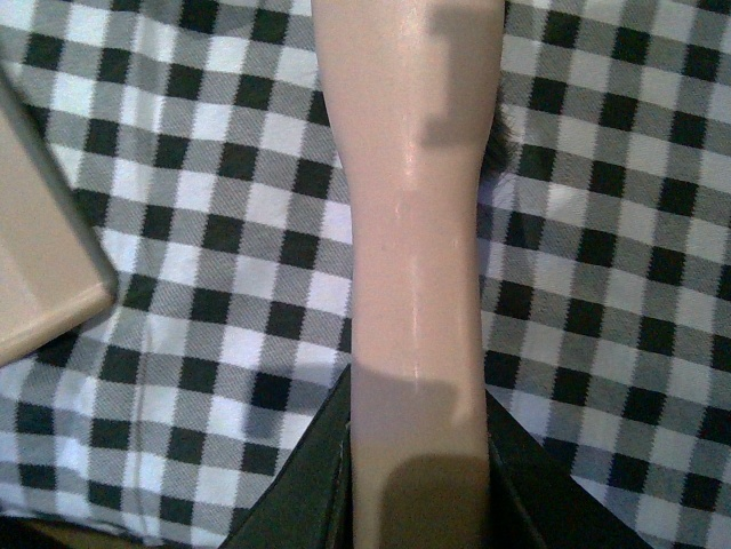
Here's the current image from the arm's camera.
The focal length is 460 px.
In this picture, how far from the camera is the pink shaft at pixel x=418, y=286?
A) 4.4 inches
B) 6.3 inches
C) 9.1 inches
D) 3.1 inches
D
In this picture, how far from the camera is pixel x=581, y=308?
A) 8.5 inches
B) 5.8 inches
B
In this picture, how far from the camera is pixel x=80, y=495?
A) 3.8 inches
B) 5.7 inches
B
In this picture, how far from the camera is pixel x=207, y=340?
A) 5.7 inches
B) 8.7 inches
A
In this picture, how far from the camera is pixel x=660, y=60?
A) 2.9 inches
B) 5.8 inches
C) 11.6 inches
B
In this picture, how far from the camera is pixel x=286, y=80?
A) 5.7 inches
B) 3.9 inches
A
